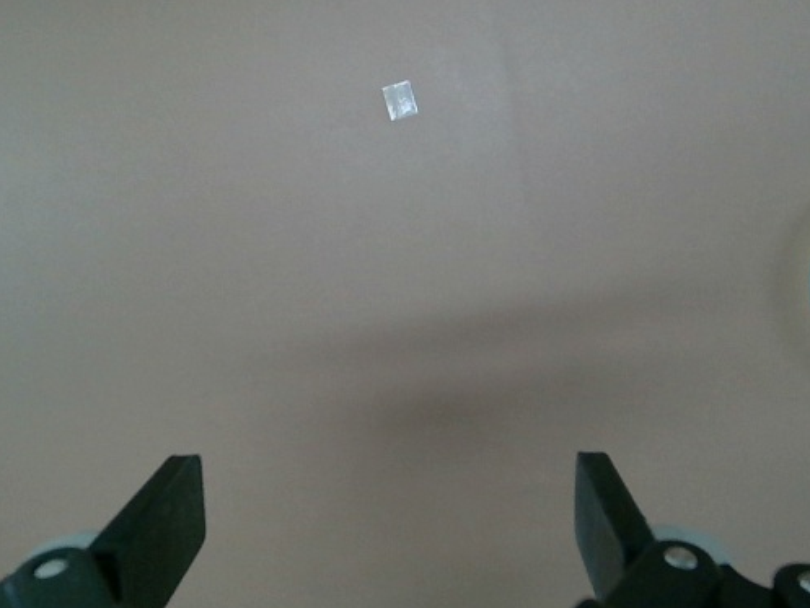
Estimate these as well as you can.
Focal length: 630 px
Measure how far the small white scrap at (x=403, y=101) is from the gripper's fingertips. Measure in cm. Round it.
=> It measures 41 centimetres.
